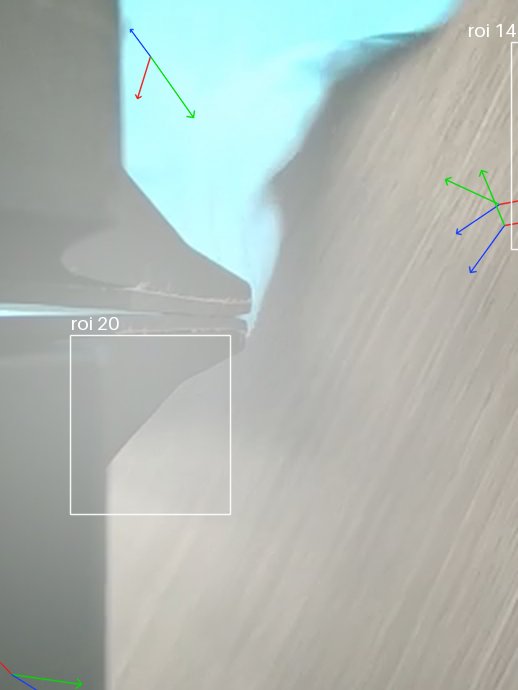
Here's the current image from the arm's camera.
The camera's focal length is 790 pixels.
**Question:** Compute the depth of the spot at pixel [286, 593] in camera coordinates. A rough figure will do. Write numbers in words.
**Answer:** three hundred ten millimetres

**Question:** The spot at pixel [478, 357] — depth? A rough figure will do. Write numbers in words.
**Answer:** three hundred fifteen millimetres

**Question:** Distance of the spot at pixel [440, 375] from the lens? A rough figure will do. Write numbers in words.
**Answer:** three hundred sixteen millimetres

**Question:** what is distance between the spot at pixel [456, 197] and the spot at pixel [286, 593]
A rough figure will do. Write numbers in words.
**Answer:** one hundred seventy-six millimetres

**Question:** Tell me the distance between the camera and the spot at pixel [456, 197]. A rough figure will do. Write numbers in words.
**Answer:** three hundred twenty-five millimetres

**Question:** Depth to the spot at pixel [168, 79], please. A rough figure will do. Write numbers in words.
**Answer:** three hundred thirty-six millimetres

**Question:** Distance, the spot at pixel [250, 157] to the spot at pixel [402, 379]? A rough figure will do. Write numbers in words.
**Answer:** one hundred eleven millimetres

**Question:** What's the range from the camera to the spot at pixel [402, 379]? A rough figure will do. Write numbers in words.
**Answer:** three hundred seventeen millimetres

